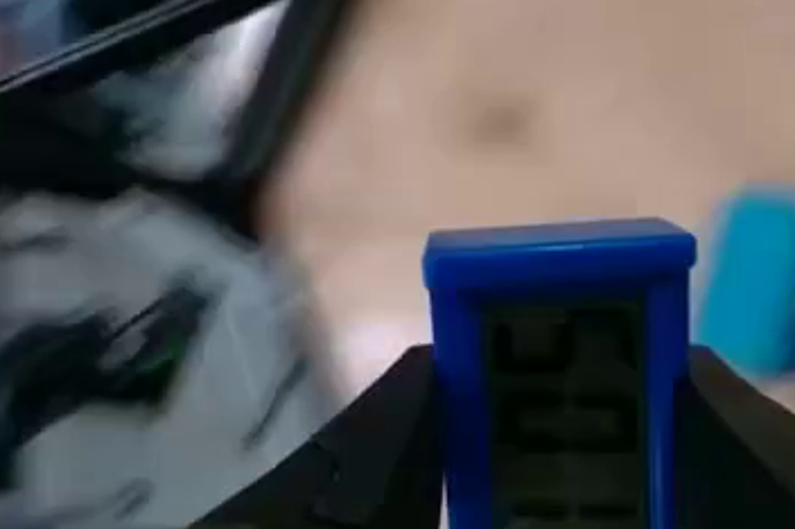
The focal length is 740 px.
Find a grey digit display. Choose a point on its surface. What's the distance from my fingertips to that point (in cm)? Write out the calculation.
Where the fingertips would meet: at (560, 378), depth ≈ 10.9 cm
Grey digit display: at (565, 347), depth ≈ 9.4 cm
Forward = object depth − fingertip depth = 9.4 − 10.9 = -1.5 cm
Right of the fingertips ≈ -0.1 cm
Down from the fingertips ≈ -0.7 cm
Straight-line distance = √(forward² + right² + down²) = √((-1.5)² + (-0.1)² + (-0.7)²) = 1.7 cm
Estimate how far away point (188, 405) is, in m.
0.65
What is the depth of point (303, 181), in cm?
53.1
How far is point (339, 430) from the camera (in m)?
0.08
